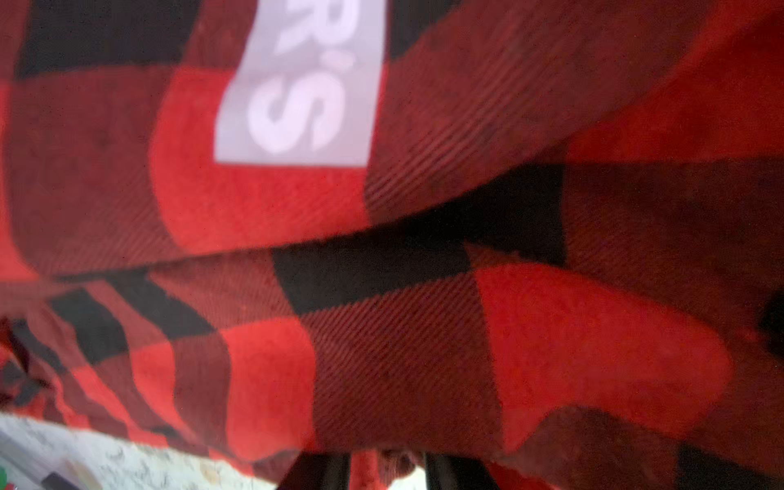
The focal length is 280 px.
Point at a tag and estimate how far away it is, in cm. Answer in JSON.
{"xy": [300, 97], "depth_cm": 5.1}
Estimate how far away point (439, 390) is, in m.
0.056
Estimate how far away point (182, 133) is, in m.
0.053
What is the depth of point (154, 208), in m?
0.054
